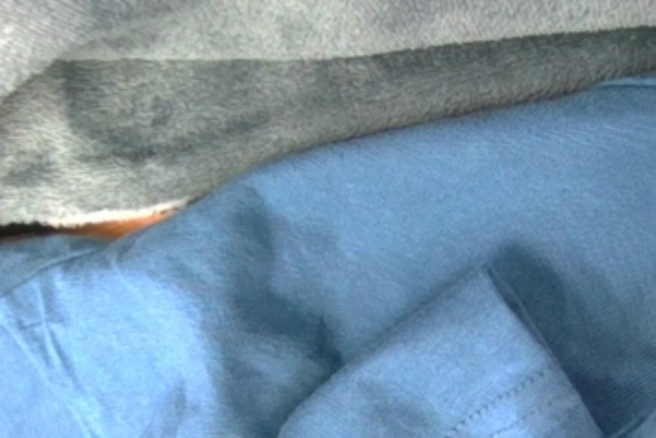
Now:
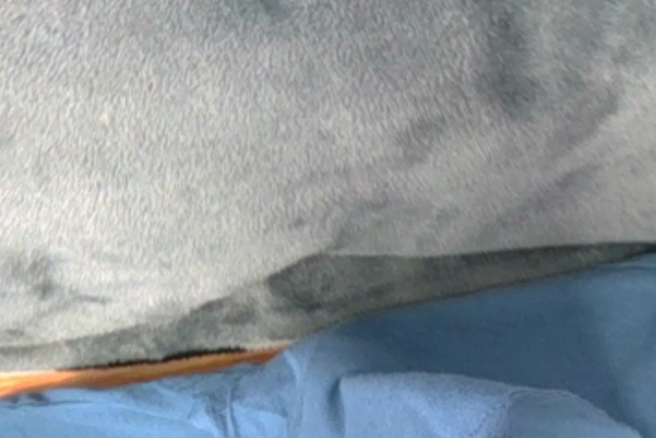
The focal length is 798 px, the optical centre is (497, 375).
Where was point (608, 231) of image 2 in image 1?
[640, 1]
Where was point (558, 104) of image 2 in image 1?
out of view
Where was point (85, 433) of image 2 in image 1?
out of view
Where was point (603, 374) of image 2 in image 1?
[623, 271]
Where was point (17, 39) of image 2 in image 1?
out of view
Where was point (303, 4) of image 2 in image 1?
out of view
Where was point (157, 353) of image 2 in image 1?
out of view
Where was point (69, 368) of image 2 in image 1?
out of view
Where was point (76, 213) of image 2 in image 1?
out of view
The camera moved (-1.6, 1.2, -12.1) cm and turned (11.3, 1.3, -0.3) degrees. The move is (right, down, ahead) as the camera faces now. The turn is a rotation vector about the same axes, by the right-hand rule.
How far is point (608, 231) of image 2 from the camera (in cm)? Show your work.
Match in image 1: (640, 1)
Lens distortion: small
With the camera's turn undone = (640, 1) rotated by (-11.3, -1.3, 0.3) degrees = (614, 180)
Disparity in y = 180 - 231 = -51 px
Pixels from centre = 180 - 375 = -195 px
Depth = (focal length * move down - pixels from centre * move ahead) / disparity = (798 * 1.2 - (-195) * (-12.1)) / (-51) = (957.6 - 2359.5) / (-51) = -1401.9 / (-51) = 27.5 cm
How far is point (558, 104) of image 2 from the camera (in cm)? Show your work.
Match in image 1: out of view, so can't triangulate
Depth: about 21.0 cm
